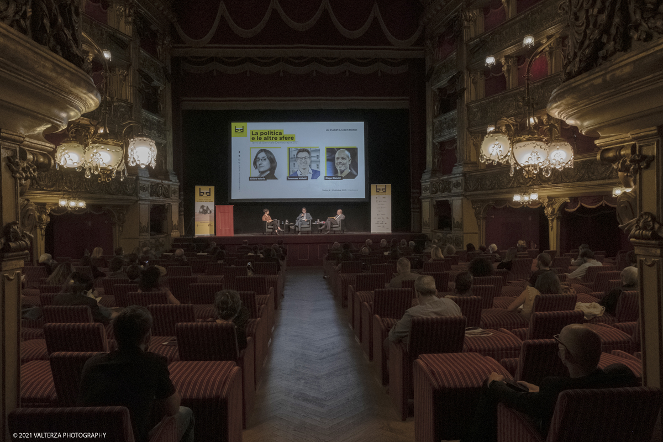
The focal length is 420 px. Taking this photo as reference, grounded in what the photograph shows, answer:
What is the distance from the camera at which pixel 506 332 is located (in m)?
3.26

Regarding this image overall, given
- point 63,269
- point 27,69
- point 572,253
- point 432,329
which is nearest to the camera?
point 27,69

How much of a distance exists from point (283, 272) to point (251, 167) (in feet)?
25.5

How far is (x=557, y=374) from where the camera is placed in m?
2.17

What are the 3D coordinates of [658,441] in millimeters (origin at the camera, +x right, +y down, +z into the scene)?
(1183, 797, 1518)

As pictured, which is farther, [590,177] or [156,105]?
[156,105]

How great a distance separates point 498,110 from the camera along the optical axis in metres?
12.0

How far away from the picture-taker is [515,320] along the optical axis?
148 inches

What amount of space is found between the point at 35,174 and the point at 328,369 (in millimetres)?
3054

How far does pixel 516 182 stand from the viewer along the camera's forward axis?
11.0 meters

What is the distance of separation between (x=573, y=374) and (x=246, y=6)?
13.1m

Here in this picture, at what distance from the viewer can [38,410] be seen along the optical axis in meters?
1.32

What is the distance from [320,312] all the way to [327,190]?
958 cm

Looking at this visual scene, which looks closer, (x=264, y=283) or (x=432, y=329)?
(x=432, y=329)

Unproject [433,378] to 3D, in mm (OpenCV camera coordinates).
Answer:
(548, 845, 2254)

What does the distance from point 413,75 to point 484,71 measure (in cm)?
300

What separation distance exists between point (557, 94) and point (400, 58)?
46.3 feet

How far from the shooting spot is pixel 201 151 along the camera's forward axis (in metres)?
16.2

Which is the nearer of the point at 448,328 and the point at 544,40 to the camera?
the point at 448,328

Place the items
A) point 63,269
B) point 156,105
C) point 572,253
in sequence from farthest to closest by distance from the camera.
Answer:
point 156,105
point 572,253
point 63,269

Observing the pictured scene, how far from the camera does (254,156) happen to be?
1570cm

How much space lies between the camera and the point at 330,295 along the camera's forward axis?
798 cm

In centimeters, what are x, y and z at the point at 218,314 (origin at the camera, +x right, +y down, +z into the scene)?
(-80, 66, 296)
